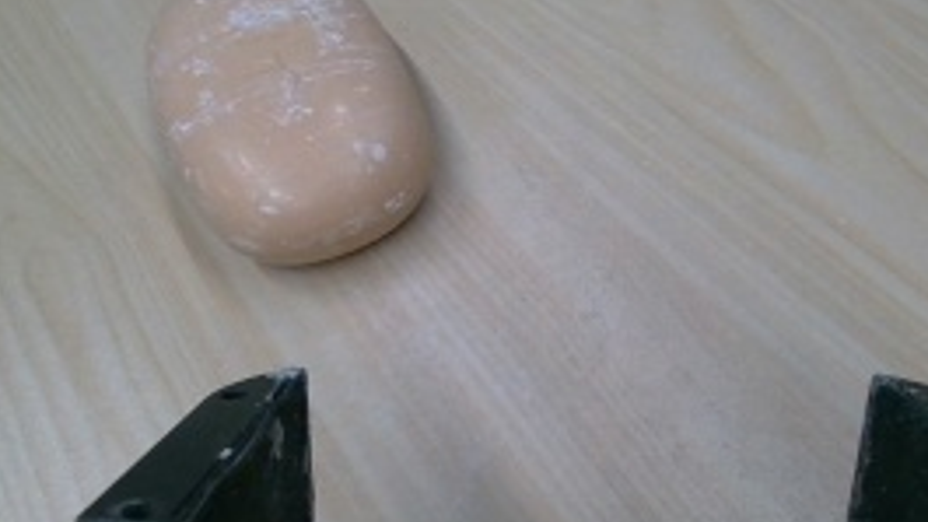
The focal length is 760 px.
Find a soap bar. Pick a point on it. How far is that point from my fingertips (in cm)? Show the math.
Where the fingertips would meet: at (566, 401), depth ≈ 11.2 cm
Soap bar: at (288, 106), depth ≈ 16.2 cm
Ahead = object depth − fingertip depth = 16.2 − 11.2 = 5.0 cm
Right of the fingertips ≈ -5.5 cm
Down from the fingertips ≈ -6.0 cm
Distance = √(ahead² + right² + down²) = √(5.0² + (-5.5)² + (-6.0)²) = 9.6 cm
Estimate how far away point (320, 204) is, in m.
0.16
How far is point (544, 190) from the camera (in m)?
0.18
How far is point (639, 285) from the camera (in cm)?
16.8
